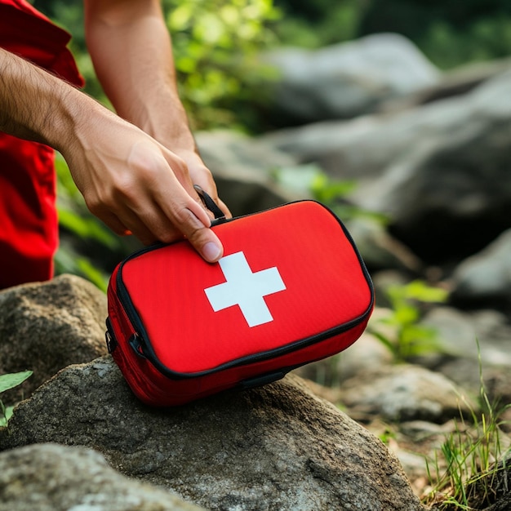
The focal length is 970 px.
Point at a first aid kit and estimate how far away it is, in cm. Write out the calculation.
Position in the image: (238, 305)
Endpoints: (108, 349), (361, 261)
Apparent size = sqrt((361 - 108)^2 + (349 - 261)^2) = 268 px
Physical size ≈ 24.8 cm
Distance from the camera = focal length * physical size / apparent size = 970 * 24.8 / 268 = 89.8 cm
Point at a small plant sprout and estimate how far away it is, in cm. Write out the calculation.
Position in the image: (408, 320)
Endpoints: (397, 362), (419, 280)
Apparent size = sqrt((419 - 397)^2 + (362 - 280)^2) = 85 px
Physical size ≈ 14.6 cm
Distance from the camera = focal length * physical size / apparent size = 970 * 14.6 / 85 = 166.6 cm
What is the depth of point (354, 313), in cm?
90.9
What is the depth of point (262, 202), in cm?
202.1
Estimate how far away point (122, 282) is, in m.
0.894
